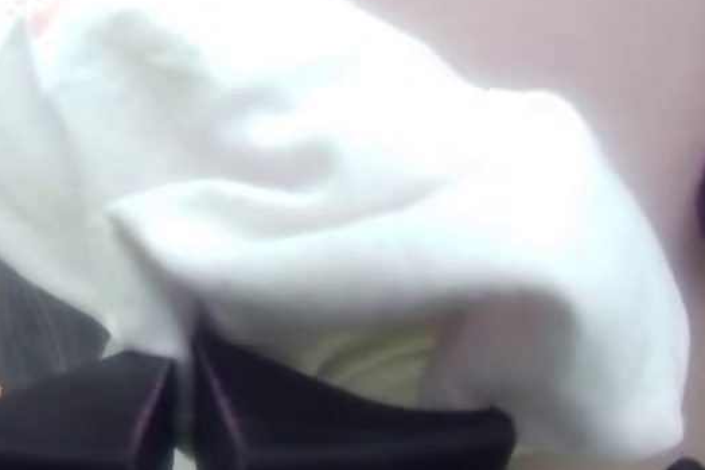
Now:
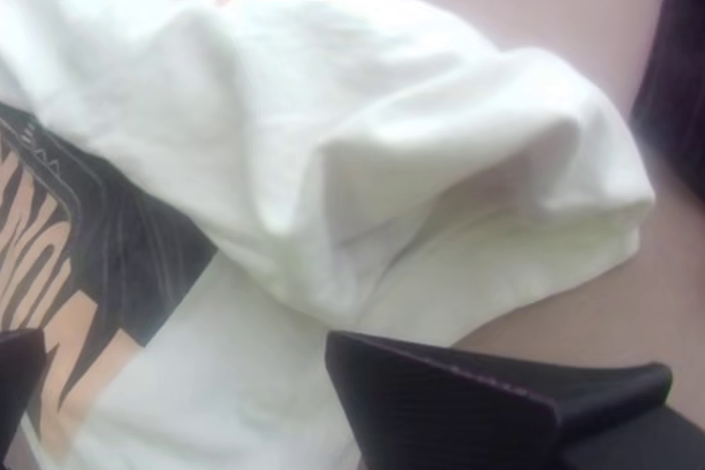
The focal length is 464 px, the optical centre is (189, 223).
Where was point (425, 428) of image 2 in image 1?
on the gripper
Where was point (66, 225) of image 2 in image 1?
out of view
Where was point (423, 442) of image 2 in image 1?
on the gripper
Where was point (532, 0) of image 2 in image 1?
out of view
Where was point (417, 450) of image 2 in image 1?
on the gripper
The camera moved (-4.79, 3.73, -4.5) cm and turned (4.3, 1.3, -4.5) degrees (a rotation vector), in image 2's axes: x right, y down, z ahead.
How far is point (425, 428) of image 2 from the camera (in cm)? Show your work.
Match in image 1: it moves with the camera, so can't triangulate
Estimated depth ≈ 6.5 cm
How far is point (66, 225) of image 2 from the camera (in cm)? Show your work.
Match in image 1: out of view, so can't triangulate
Estimated depth ≈ 28.4 cm
